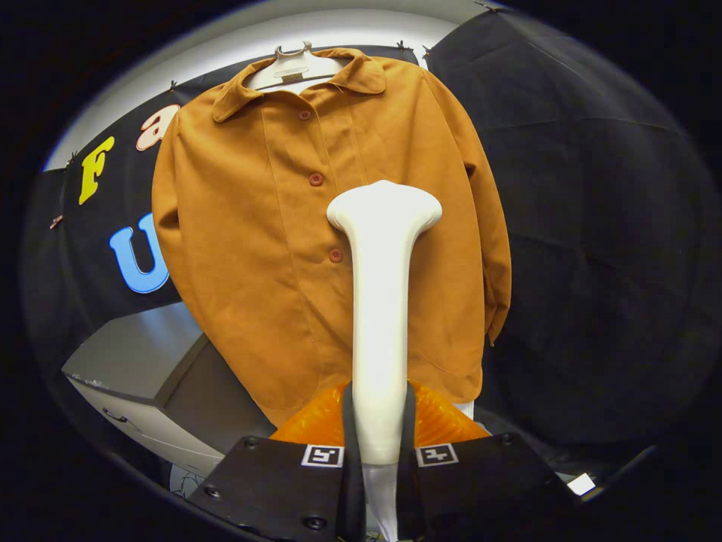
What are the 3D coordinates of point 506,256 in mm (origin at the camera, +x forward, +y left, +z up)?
(311, -208, 26)

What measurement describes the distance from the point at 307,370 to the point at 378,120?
0.361 meters

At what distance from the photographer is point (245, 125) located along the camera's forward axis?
22.9cm

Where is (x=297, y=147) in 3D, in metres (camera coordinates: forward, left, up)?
(0.243, 0.075, 0.161)

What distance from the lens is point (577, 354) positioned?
0.423m

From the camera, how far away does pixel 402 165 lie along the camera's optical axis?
26.0 centimetres

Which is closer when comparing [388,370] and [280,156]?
[388,370]

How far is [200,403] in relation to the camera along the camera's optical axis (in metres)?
0.197

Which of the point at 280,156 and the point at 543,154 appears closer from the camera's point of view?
the point at 280,156

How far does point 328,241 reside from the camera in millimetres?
266

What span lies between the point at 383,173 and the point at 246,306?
9.28 inches

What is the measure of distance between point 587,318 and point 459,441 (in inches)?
24.05

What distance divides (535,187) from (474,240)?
1.446 feet

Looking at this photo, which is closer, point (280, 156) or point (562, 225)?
point (280, 156)

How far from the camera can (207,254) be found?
0.251m

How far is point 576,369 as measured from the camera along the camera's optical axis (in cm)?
42.0

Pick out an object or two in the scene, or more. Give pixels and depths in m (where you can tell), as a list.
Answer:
- tan suede-like buttoned jacket [255,226]: 0.260 m
- pale hanger [291,67]

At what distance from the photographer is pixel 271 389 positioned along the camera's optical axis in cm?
27.4
